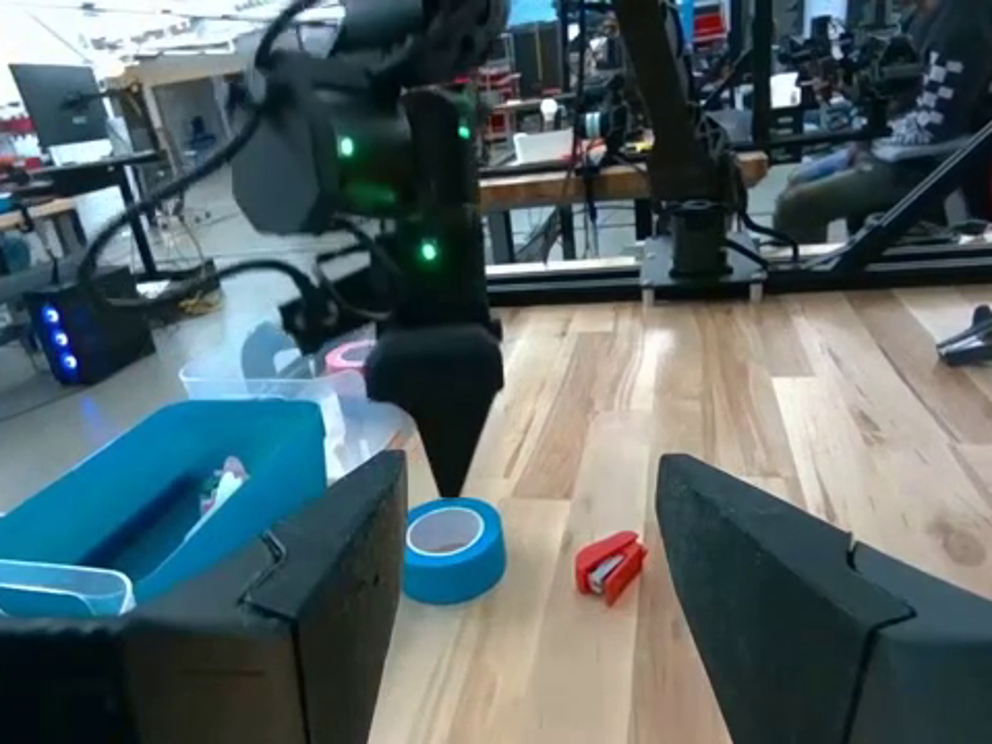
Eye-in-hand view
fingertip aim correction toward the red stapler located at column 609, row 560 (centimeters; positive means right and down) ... (+5.9, +15.3)
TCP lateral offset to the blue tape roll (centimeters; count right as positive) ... -2.3
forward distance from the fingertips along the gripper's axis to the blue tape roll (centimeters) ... 23.1
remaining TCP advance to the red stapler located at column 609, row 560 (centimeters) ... 20.1
